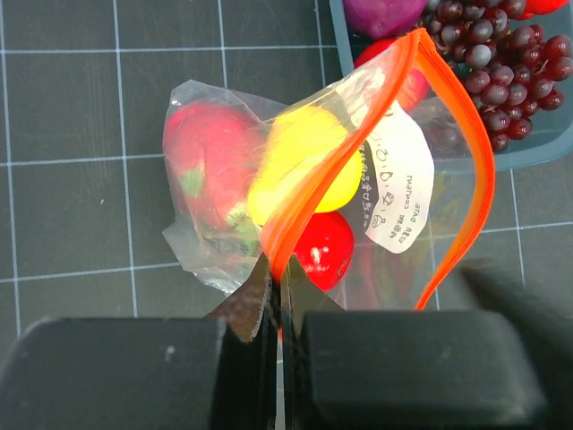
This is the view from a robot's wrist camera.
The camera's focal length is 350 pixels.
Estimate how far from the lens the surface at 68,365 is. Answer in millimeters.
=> About 32 millimeters from the camera.
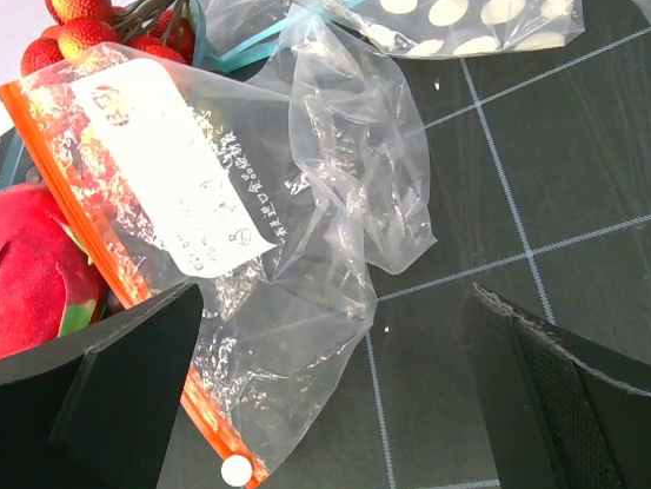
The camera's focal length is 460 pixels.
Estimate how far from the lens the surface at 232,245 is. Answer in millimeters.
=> About 271 millimeters from the camera.
